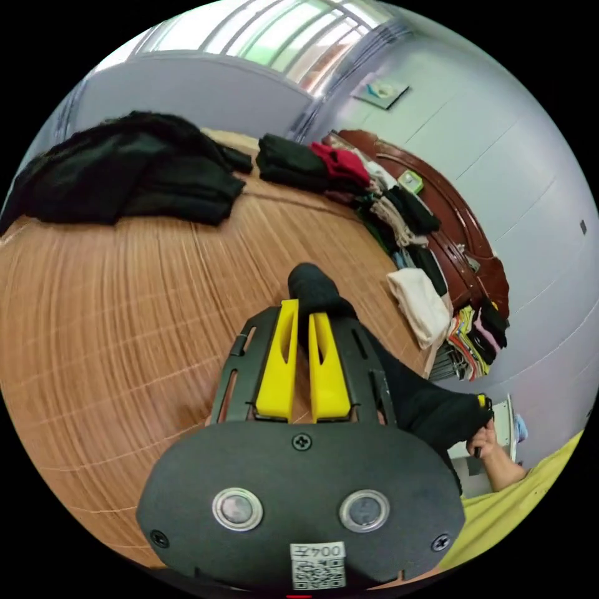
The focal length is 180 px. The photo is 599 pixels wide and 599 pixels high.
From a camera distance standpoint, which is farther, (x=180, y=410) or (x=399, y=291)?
(x=399, y=291)

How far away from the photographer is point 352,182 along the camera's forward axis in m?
0.858

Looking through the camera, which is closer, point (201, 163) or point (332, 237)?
point (201, 163)

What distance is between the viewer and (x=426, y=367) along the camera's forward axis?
1.848ft

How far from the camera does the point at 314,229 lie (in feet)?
2.043

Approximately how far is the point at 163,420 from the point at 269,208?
2.039 feet

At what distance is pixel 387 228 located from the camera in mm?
964

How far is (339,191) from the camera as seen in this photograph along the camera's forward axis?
0.921 m

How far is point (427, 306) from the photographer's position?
63.4 cm

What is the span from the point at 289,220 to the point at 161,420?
2.026 feet

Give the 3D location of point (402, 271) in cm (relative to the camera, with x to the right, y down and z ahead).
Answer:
(44.1, -14.6, 67.6)

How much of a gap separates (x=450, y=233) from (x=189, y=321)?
186.1 centimetres

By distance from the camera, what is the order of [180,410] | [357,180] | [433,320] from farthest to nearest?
[357,180], [433,320], [180,410]

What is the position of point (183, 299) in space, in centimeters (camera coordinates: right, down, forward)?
(-20.4, -1.0, 26.7)

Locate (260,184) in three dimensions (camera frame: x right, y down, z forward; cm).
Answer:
(-16.1, -48.6, 59.9)

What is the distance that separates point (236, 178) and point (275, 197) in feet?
0.580

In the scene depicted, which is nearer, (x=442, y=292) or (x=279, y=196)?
(x=279, y=196)

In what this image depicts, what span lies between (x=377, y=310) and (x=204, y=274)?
20.55 inches

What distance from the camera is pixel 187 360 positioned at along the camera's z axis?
0.228 m

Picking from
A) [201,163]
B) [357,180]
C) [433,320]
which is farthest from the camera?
[357,180]

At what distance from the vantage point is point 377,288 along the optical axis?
2.112ft

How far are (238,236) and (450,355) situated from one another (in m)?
1.461

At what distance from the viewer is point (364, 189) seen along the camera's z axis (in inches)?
36.83
